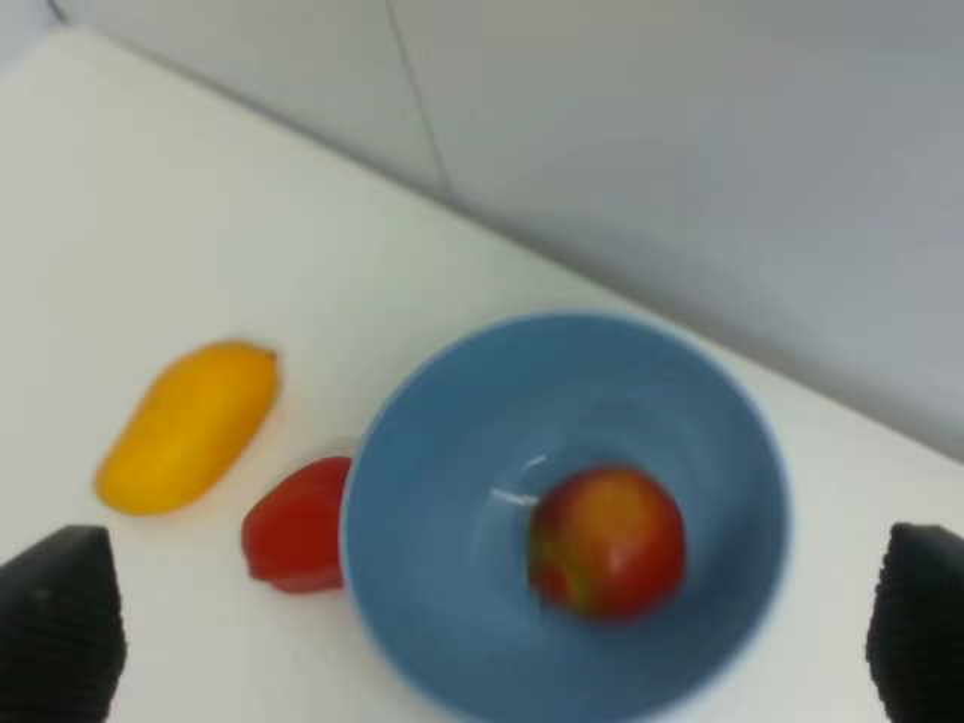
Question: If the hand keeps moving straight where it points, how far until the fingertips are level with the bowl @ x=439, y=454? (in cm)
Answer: 31.9 cm

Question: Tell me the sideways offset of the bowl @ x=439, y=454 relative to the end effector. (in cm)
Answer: left: 1.7 cm

